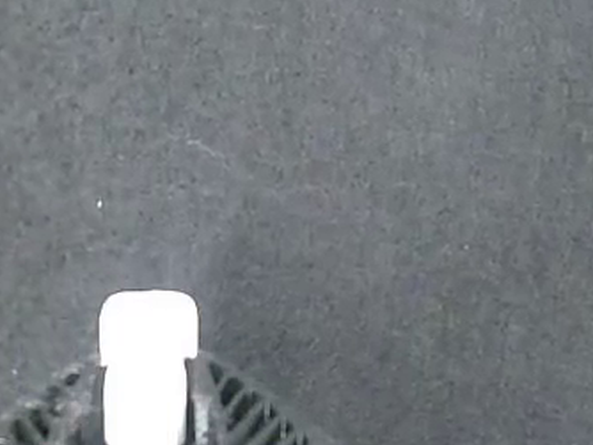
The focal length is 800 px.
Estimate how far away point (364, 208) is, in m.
0.169
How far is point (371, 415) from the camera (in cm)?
16.7
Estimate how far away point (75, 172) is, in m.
0.162
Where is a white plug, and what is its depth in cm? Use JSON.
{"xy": [148, 350], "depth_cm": 12.6}
